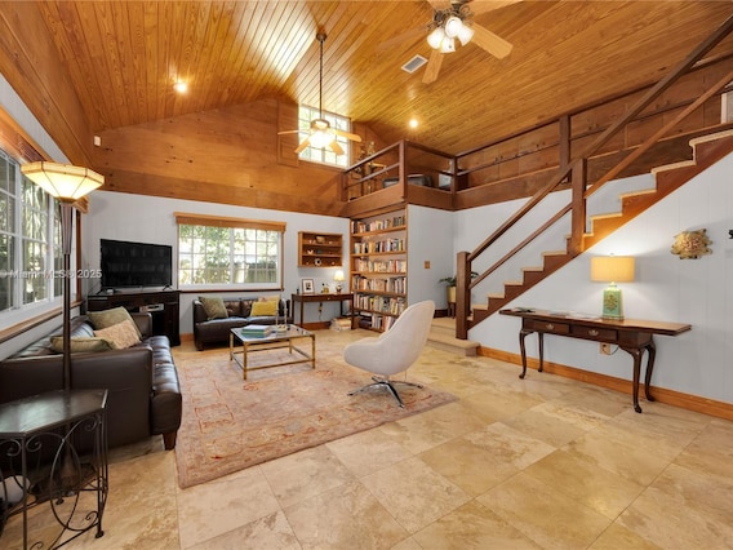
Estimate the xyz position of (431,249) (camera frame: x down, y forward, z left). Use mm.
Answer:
(-441, 5819, -1120)

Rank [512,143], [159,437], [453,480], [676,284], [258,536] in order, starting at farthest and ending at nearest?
[512,143]
[676,284]
[159,437]
[453,480]
[258,536]

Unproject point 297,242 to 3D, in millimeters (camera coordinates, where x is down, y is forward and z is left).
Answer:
(-653, 6450, 1386)

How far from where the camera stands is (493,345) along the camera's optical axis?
4496 millimetres

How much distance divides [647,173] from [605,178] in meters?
0.88

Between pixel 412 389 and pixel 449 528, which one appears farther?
pixel 412 389

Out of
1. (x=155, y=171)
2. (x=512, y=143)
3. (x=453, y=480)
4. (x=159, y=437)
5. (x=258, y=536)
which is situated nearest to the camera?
(x=258, y=536)

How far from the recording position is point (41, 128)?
8.52 feet

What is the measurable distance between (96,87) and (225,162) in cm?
224

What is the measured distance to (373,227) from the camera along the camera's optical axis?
6629 mm

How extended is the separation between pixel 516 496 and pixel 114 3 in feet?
14.7

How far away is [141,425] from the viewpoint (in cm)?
202

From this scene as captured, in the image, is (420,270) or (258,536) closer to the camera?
(258,536)

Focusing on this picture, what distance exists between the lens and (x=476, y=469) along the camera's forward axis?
204 cm

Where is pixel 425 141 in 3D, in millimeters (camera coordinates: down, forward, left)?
(-2832, 7045, -1220)

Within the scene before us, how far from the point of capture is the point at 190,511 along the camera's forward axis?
5.27 ft

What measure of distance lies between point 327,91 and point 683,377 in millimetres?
6345

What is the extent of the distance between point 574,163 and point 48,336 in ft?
17.8

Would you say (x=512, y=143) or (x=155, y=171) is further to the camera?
(x=512, y=143)

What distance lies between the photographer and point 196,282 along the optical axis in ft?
18.3

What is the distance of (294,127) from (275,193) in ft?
4.82

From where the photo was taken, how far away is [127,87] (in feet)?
12.6

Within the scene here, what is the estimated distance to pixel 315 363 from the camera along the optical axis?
13.4 ft
